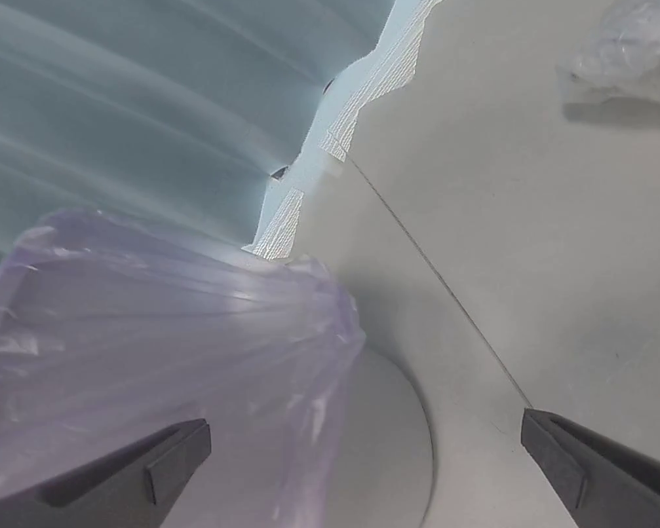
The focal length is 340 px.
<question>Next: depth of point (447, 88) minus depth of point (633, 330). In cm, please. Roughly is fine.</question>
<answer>The extra depth of point (447, 88) over point (633, 330) is 18 centimeters.</answer>
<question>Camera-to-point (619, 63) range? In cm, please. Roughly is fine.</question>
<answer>The depth at point (619, 63) is 11 centimeters.</answer>
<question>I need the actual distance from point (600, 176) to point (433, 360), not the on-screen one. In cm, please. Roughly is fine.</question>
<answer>The vector from point (600, 176) to point (433, 360) has a length of 16 centimeters.</answer>
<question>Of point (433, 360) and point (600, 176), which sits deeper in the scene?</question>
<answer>Ranking point (433, 360) and point (600, 176) by depth, the farther comes out as point (433, 360).</answer>
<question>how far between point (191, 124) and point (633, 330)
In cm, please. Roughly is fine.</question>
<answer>The Euclidean distance from point (191, 124) to point (633, 330) measures 60 centimeters.</answer>
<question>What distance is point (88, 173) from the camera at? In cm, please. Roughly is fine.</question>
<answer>The distance from the camera to point (88, 173) comes out to 47 centimeters.</answer>
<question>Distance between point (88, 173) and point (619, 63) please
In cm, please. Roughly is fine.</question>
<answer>The distance of point (88, 173) from point (619, 63) is about 63 centimeters.</answer>
